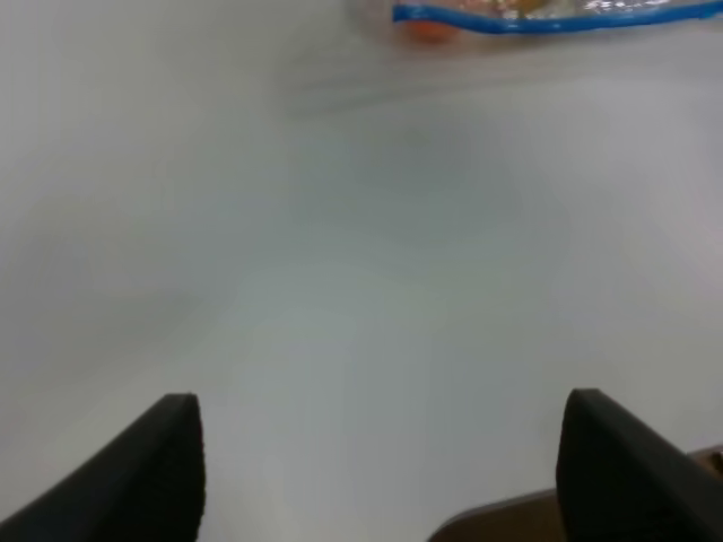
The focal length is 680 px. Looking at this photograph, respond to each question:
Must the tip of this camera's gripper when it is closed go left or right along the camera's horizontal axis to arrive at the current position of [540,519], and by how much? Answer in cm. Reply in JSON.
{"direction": "right", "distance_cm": 8.3}

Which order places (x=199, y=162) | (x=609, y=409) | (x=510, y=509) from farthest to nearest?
(x=199, y=162) → (x=510, y=509) → (x=609, y=409)

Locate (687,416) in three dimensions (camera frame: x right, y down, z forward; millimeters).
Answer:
(178, 78, 385)

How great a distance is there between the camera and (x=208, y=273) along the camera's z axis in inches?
16.83

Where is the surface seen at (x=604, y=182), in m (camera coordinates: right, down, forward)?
(0.167, -0.066, 0.486)

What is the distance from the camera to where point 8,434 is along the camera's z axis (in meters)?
0.36

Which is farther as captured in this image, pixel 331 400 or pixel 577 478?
pixel 331 400

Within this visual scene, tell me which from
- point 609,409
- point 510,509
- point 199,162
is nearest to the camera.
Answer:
point 609,409

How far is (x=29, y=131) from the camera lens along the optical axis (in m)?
0.48

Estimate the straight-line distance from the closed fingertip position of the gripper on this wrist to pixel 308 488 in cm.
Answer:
24.5

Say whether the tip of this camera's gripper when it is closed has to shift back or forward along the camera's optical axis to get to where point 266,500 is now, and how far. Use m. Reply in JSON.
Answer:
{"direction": "forward", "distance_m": 0.225}

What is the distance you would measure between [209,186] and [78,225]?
8.6 cm

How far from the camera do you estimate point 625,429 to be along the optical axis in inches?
4.14

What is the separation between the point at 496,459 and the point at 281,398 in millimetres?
121

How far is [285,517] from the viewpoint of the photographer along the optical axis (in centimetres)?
34.4

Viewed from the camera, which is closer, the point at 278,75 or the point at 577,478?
the point at 577,478

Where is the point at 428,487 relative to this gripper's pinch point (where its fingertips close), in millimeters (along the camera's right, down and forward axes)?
(28, 80, 233)

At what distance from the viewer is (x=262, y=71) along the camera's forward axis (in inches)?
20.96

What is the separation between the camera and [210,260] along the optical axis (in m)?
0.43

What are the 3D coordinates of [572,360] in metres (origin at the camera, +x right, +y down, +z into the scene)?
(0.120, 0.050, 0.402)

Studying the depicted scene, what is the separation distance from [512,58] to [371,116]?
0.14 m

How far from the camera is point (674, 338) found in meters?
0.41

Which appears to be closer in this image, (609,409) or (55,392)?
(609,409)

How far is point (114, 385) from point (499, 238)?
9.97 inches

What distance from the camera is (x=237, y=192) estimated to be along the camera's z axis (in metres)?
0.46

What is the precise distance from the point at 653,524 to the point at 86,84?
51.9 cm

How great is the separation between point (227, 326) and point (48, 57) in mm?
282
